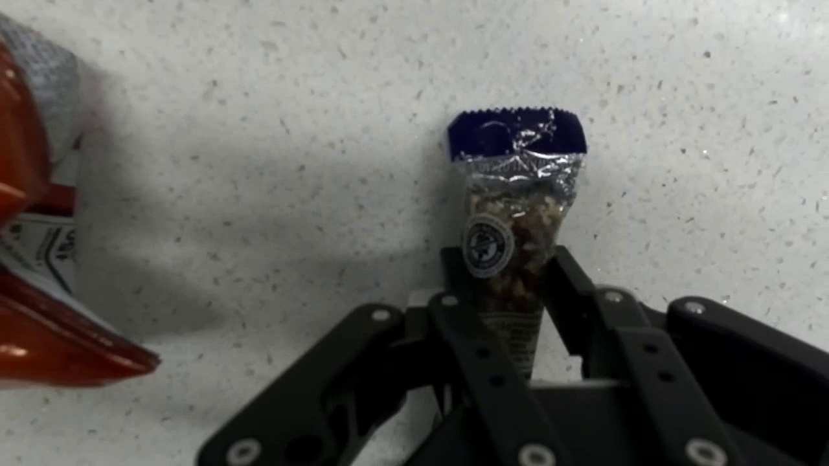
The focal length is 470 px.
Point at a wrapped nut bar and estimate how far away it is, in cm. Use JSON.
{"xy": [517, 253], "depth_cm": 14.3}
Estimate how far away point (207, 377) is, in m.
0.183
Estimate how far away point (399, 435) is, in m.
0.191
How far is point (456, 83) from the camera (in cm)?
15.4
